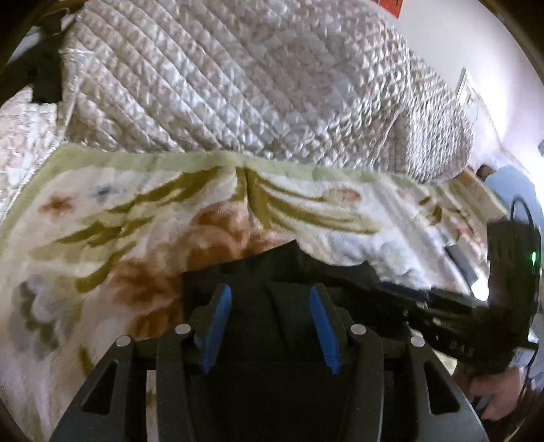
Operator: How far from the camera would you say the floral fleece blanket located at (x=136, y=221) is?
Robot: 21.2 cm
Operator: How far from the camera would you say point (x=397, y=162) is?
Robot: 54.2 cm
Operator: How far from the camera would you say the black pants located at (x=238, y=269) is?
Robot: 17.6 cm
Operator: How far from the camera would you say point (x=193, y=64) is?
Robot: 28.3 cm
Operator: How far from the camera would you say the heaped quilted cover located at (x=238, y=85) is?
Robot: 33.7 cm
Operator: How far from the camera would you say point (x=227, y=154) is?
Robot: 35.2 cm
